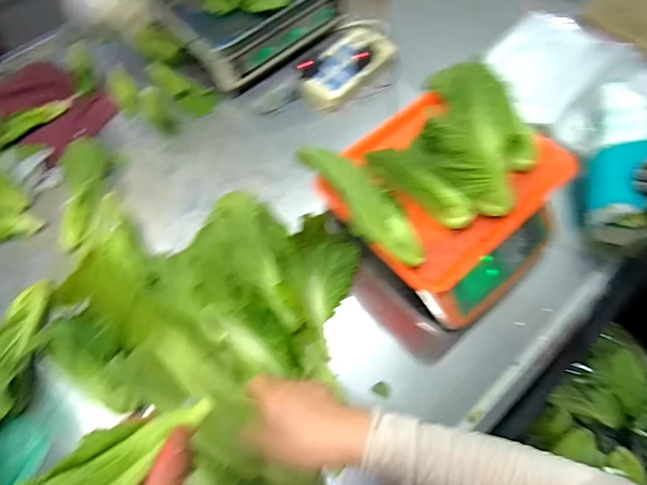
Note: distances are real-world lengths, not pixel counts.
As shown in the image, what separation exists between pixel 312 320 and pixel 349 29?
60.5 centimetres

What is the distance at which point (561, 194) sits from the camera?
67.4 cm

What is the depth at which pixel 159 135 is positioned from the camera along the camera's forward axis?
2.411ft

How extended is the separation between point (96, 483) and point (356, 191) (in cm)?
36.7

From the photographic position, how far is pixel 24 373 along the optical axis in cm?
54.6

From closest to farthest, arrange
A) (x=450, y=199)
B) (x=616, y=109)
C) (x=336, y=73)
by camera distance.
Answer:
(x=450, y=199) → (x=616, y=109) → (x=336, y=73)

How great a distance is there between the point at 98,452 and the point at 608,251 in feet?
2.328

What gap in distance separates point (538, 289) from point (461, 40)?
717 millimetres

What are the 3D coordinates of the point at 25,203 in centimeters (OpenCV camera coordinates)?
(-49.9, -6.5, 67.2)

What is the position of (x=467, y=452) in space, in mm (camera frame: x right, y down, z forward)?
(117, 171, 325)

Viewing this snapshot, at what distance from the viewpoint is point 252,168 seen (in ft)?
2.328

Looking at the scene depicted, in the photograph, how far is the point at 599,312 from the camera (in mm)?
566

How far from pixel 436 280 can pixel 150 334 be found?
38.6 cm

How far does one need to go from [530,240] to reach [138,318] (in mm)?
570

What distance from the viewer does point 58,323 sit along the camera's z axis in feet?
1.764

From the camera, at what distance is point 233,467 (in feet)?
1.548

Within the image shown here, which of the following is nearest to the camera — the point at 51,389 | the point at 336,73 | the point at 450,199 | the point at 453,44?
the point at 450,199

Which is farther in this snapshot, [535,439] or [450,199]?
[535,439]

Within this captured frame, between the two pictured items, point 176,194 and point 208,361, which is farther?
point 176,194

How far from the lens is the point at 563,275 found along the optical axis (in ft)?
2.037

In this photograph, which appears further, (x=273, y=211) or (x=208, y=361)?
(x=273, y=211)

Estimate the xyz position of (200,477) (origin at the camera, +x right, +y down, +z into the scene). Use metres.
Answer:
(-0.149, 0.284, 0.486)

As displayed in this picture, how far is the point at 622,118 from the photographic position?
2.008 feet
